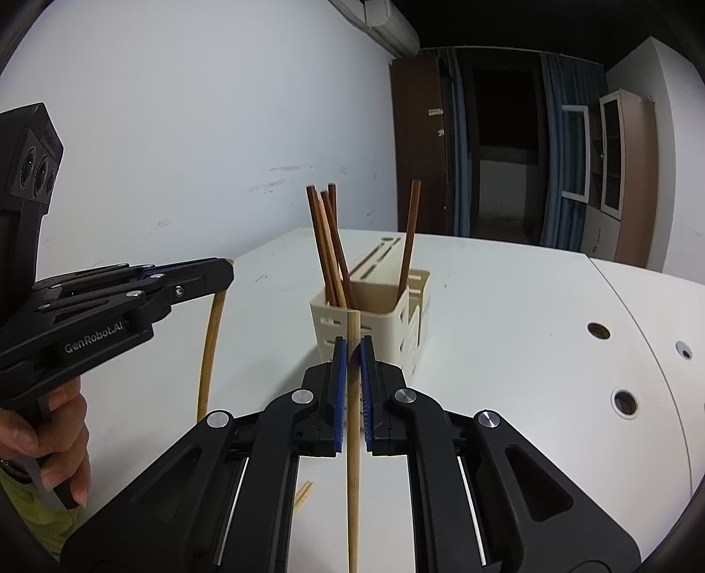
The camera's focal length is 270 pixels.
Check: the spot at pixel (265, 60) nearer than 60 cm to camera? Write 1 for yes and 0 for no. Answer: 0
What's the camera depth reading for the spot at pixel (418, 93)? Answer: Approximately 184.0 cm.
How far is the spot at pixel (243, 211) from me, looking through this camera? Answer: I'd estimate 94.9 cm.
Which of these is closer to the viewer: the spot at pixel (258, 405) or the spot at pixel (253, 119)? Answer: Closer: the spot at pixel (258, 405)
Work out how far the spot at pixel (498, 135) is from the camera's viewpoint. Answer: The spot at pixel (498, 135) sits about 256.6 cm away.
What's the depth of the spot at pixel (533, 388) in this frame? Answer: About 28.5 cm from the camera.
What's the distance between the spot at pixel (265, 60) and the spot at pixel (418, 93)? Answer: Around 150.8 cm, point to point.
